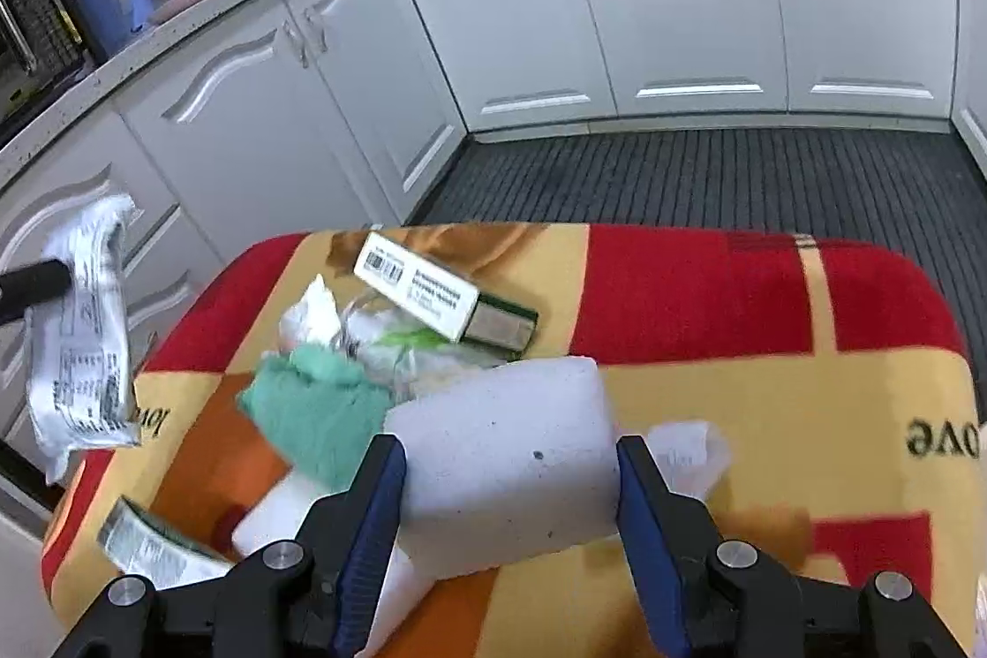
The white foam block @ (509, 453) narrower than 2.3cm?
No

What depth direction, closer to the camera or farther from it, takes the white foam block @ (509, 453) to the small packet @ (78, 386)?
Farther

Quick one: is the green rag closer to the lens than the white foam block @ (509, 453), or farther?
Farther

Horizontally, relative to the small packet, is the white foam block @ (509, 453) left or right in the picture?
Right

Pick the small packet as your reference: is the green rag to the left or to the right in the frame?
Right

